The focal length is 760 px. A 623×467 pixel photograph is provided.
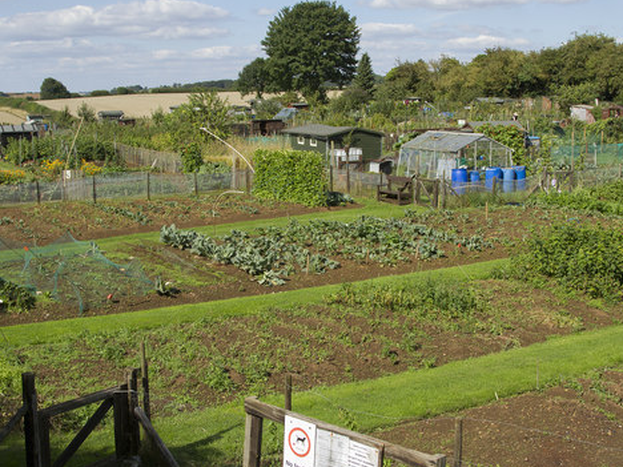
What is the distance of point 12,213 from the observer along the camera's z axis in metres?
29.4

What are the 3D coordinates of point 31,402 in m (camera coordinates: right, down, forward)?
(-3.14, 1.90, 8.60)

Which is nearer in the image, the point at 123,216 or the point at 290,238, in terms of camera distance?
the point at 290,238

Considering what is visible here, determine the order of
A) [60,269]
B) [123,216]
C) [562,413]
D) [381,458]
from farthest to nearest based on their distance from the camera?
[123,216] → [60,269] → [562,413] → [381,458]

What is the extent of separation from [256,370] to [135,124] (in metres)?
62.2

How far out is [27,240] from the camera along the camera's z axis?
2588cm

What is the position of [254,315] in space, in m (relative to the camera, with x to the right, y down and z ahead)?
(-1.19, 1.74, 16.09)

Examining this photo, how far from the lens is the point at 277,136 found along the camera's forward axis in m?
52.2

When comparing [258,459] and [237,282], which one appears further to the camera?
[237,282]

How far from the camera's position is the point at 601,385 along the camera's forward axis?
12.6 metres

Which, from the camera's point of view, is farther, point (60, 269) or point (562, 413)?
point (60, 269)

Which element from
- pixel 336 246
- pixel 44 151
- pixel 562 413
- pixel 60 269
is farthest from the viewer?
pixel 44 151

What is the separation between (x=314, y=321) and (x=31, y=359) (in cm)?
556

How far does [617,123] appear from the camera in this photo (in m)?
54.4

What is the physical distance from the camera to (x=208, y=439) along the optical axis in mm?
10448

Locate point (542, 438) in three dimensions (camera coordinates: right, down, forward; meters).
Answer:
(3.21, 2.85, 10.47)

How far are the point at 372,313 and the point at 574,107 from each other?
184ft

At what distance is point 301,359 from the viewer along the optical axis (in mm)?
13717

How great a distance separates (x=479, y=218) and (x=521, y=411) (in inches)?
677

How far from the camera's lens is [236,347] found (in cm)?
1413

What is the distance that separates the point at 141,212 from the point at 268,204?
5584 mm

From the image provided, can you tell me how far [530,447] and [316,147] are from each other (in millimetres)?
37284

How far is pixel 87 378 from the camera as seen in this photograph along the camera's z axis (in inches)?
500
